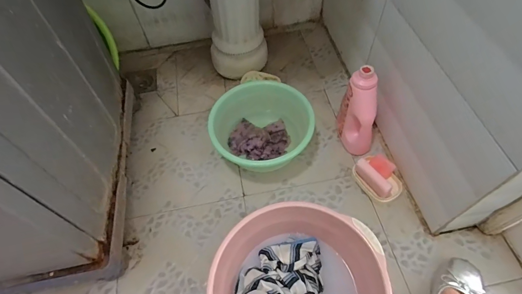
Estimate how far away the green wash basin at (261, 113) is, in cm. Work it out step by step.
Opposite edges: (207, 126), (315, 126)
Real size ≈ 27.8 cm
Apparent size = 315 - 207 = 108 px
Focal length ≈ 300 px
Depth = focal length · real size / apparent size = 300 · 27.8 / 108 = 77.2 cm
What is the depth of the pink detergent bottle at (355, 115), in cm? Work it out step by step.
Opposite edges: (366, 64), (351, 154)
Real size ≈ 22.5 cm
Apparent size = √((366 - 351)² + (154 - 64)²) = 91 px
Depth = focal length · real size / apparent size = 300 · 22.5 / 91 = 74.2 cm
